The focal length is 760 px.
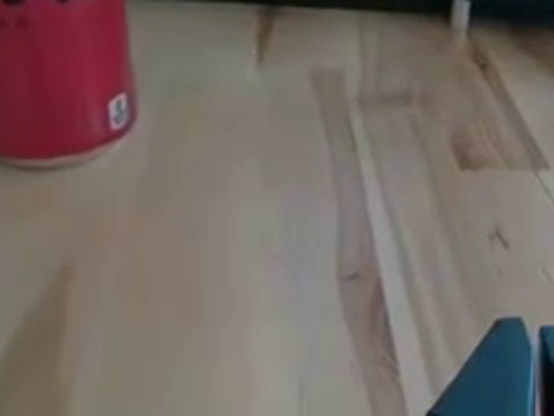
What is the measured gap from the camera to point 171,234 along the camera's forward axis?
29.6cm

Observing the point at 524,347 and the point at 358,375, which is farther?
the point at 358,375

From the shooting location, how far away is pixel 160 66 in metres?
0.41

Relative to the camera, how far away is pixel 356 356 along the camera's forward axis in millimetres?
243

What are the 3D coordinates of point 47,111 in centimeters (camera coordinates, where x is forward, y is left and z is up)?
(30.8, 8.0, 3.5)

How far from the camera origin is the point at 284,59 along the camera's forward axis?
16.53 inches

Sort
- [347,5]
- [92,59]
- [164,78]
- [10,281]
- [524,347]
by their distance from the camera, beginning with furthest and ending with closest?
[347,5], [164,78], [92,59], [10,281], [524,347]

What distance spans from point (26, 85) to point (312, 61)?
16.1 cm

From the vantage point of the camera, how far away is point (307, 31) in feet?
1.49

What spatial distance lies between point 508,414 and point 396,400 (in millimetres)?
163

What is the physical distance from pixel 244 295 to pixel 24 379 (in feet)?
0.23

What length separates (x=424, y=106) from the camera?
0.38 meters

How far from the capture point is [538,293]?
266 mm

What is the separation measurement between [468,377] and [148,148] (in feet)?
0.91

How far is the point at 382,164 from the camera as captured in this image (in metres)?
0.34

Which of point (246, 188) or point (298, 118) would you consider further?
point (298, 118)

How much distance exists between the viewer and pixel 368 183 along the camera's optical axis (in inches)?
12.74

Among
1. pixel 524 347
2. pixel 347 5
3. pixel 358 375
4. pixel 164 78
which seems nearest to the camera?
pixel 524 347

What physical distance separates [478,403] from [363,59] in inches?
14.36

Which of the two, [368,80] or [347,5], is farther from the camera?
[347,5]

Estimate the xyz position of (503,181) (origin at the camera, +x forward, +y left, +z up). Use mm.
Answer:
(326, -100, 12)

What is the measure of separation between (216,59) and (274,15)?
72 mm

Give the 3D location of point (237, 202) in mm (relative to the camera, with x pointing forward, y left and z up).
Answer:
(313, 14, 2)
